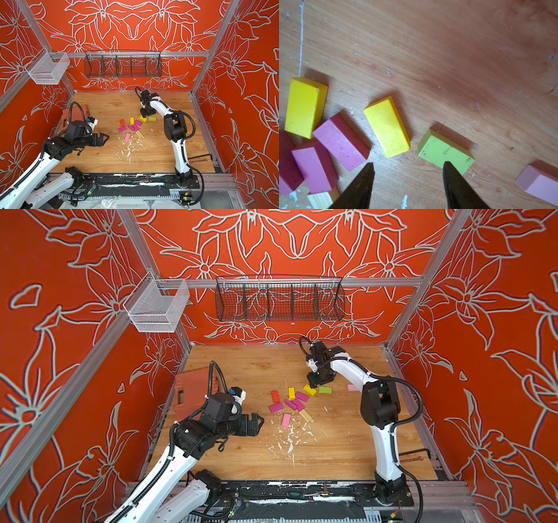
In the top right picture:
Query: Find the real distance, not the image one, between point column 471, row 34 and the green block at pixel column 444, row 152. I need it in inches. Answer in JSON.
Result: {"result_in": 5}
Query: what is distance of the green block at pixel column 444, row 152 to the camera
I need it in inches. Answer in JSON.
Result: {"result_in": 5}
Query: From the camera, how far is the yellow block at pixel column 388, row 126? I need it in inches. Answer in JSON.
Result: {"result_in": 5}
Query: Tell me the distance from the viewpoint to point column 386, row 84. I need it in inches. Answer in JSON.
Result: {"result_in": 5}
